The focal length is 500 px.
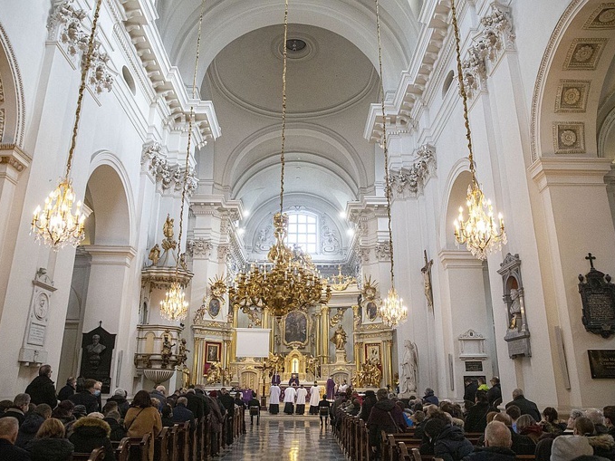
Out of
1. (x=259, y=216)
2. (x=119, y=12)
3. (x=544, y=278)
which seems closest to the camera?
(x=544, y=278)

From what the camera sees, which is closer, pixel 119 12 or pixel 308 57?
pixel 119 12

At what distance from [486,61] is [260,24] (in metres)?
9.73

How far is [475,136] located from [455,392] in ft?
17.6

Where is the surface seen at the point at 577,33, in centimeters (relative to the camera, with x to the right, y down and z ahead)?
(356, -259, 667)

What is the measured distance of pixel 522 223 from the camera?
7491 mm

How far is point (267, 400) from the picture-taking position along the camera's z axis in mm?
22708

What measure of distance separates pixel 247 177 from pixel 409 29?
13673mm

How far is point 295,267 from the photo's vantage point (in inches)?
352

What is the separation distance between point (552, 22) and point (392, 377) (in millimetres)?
12667

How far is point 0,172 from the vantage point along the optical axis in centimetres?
672

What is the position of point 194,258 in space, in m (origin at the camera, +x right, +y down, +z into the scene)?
(-4.63, 1.15, 20.40)

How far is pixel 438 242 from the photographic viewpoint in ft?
39.5

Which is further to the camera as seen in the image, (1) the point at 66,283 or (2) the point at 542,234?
(1) the point at 66,283

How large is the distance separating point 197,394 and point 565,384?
545 centimetres

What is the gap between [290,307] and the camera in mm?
8926

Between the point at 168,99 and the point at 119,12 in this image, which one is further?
the point at 168,99

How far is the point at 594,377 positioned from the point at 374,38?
1210 centimetres

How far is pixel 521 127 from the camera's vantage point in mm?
7593

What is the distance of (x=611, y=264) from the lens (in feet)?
22.0

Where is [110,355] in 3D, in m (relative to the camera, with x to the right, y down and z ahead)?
(-4.16, 2.63, 10.46)

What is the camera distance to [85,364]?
10316 millimetres

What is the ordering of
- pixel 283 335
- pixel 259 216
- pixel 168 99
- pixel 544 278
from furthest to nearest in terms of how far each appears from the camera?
pixel 259 216, pixel 283 335, pixel 168 99, pixel 544 278
